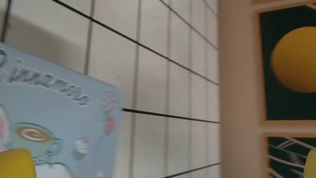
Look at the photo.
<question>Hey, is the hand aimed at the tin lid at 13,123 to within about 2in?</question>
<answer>nope</answer>
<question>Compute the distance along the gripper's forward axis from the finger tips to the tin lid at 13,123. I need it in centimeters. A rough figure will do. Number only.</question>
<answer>5</answer>
